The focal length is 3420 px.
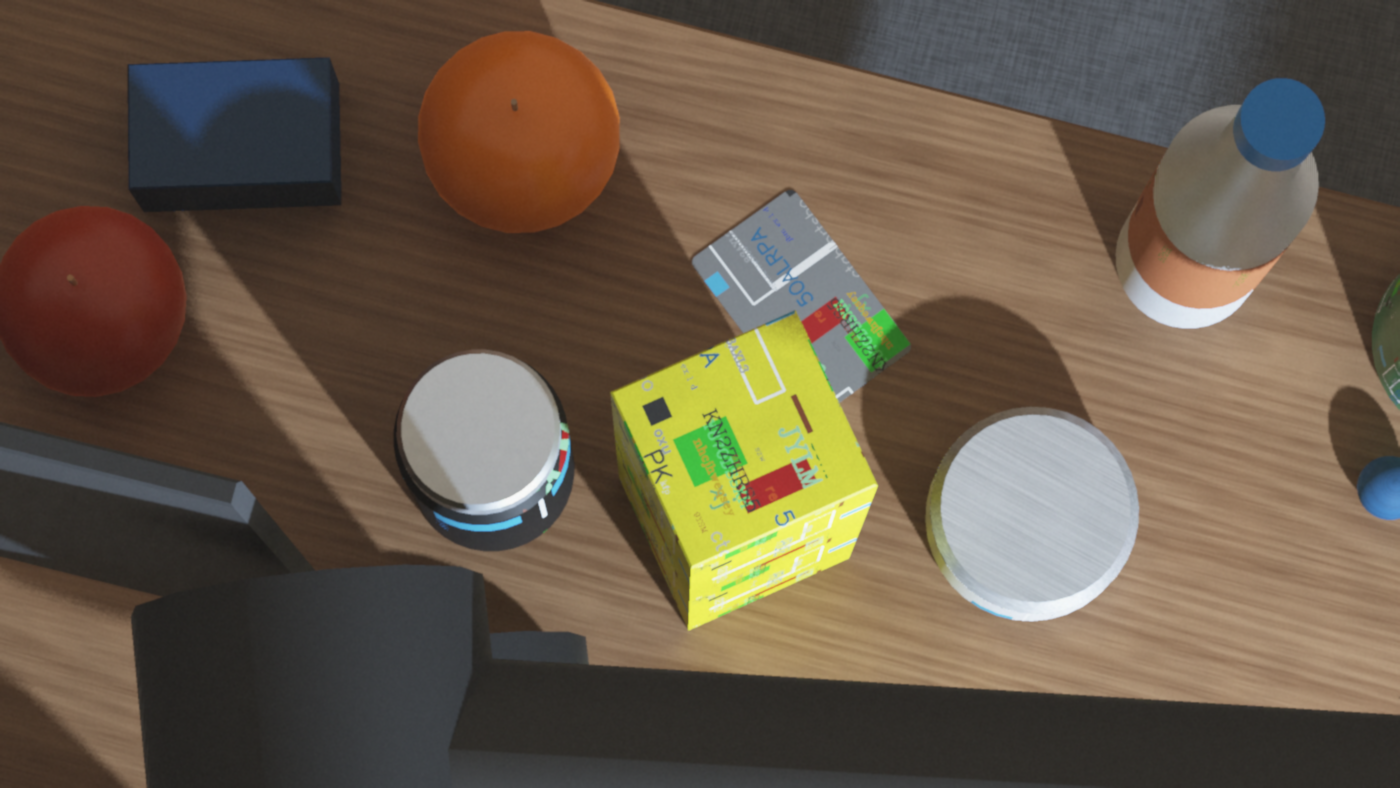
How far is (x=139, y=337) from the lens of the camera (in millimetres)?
1373

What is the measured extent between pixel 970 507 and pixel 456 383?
0.220 m

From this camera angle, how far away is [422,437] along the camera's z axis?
1316 mm

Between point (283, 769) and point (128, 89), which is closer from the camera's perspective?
point (283, 769)

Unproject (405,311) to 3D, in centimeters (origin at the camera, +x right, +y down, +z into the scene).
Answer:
(-12.4, -3.5, 143.6)

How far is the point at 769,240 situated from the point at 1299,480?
243mm

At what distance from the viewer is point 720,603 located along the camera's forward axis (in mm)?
1366

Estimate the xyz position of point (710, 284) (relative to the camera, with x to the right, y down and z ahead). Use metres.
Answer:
(0.004, -0.046, 1.438)

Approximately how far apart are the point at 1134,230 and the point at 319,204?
0.341m

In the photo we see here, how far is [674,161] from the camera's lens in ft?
4.750

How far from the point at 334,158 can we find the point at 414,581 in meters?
0.445

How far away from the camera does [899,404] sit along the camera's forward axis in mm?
1430

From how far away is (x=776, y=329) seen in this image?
1.228 meters

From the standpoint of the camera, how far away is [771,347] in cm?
122.6

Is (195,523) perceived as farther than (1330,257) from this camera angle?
No

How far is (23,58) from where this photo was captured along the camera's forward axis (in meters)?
1.453
